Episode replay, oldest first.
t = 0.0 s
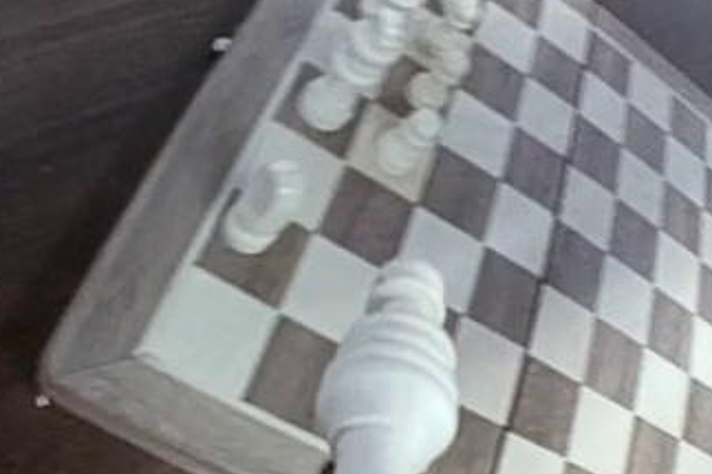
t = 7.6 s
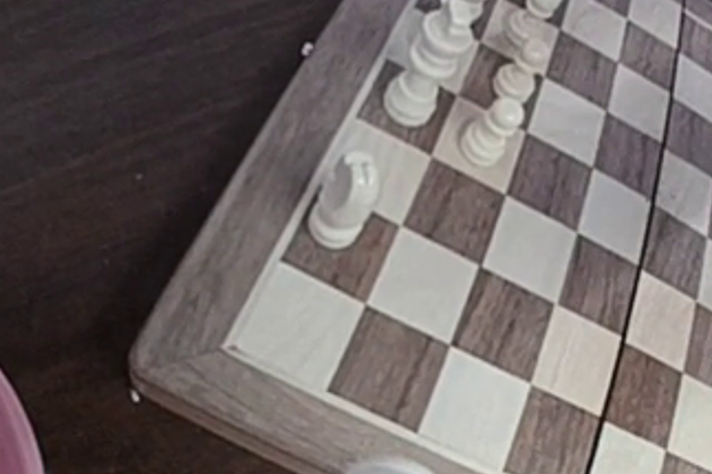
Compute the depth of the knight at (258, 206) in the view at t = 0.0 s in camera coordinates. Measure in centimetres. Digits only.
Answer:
20.7
